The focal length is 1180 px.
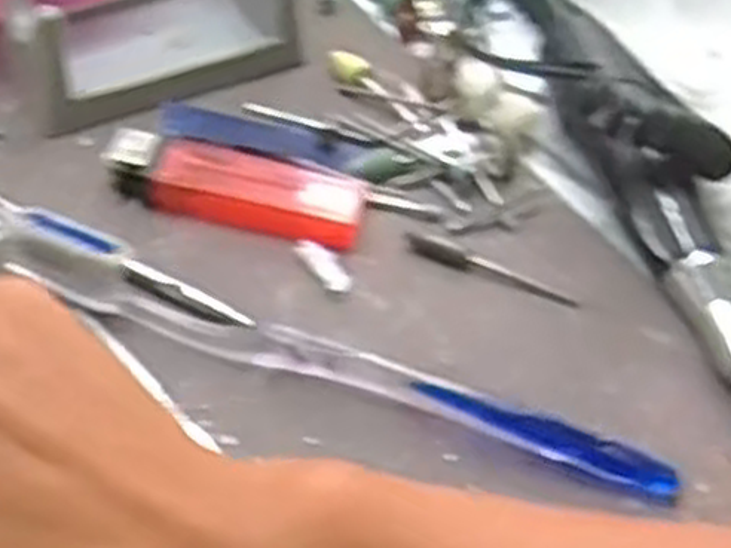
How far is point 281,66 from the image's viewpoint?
1.346 ft

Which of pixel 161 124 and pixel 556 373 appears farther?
pixel 161 124

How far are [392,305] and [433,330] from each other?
0.014 metres

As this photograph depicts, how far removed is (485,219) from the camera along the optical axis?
36.8cm

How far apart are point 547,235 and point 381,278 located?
5.6 cm

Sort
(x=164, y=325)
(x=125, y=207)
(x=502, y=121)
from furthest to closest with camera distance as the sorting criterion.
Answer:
(x=502, y=121)
(x=125, y=207)
(x=164, y=325)

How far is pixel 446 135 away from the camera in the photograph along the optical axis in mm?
384

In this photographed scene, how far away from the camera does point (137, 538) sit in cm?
20.2

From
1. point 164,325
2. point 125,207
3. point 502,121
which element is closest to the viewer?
point 164,325

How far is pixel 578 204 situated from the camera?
1.251 feet

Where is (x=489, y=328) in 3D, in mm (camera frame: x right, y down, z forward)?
(35, 16, 342)

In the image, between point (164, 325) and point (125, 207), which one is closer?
point (164, 325)

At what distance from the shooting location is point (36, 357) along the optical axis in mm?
213

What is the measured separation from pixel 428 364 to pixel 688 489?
0.243 ft

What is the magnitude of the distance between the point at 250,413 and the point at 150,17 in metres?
0.175

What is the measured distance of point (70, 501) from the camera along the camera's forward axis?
0.200 meters

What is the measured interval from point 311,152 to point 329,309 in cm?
6.7

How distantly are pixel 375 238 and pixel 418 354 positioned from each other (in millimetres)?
46

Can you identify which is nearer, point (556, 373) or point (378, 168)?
point (556, 373)

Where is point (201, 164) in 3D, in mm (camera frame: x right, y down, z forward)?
(-51, -34, 363)

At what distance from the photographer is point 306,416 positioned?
1.027 ft

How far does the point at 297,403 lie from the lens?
0.316 m

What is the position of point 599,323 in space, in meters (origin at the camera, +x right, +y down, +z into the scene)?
(0.067, 0.014, 0.349)
